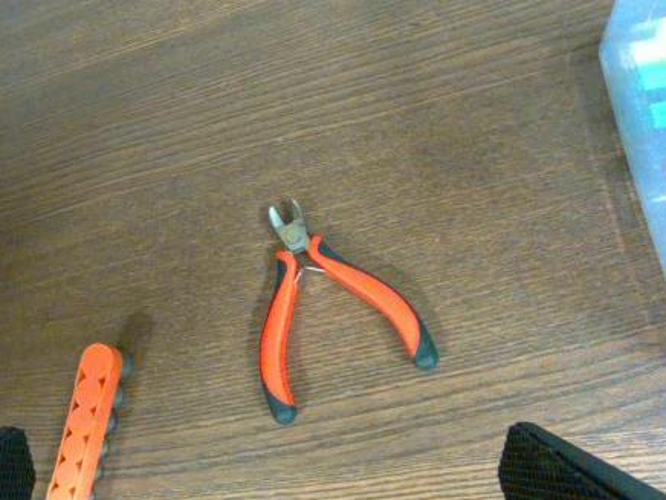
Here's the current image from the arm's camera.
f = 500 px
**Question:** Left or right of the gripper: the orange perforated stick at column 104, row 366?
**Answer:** That's left.

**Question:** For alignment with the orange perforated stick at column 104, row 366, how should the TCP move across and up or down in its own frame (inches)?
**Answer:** The gripper should go 3.3 in to the left and 3.1 in down.

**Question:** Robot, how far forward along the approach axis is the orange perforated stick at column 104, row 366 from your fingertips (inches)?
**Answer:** 5.3 in more.

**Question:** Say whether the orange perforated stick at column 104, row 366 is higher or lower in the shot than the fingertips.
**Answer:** The orange perforated stick at column 104, row 366 is higher in the shot.

